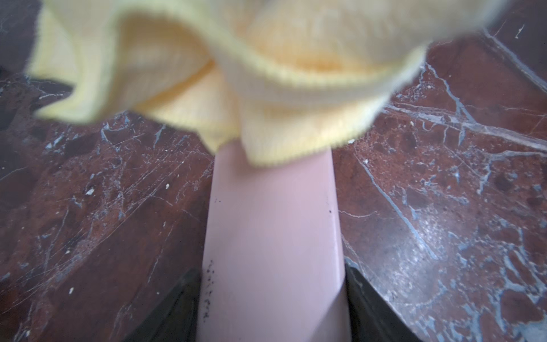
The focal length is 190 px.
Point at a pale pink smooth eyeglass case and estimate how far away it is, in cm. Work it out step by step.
Location: (272, 236)
Opposite edges: (204, 241), (341, 241)
Size in the image = 341 - 204 = 137 px
Physical size ~ 6.3 cm
Distance from the camera = focal length * physical size / size in the image = 190 * 6.3 / 137 = 8.7 cm
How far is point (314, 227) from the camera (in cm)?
8.7
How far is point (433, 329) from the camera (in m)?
0.097
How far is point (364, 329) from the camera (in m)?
0.073
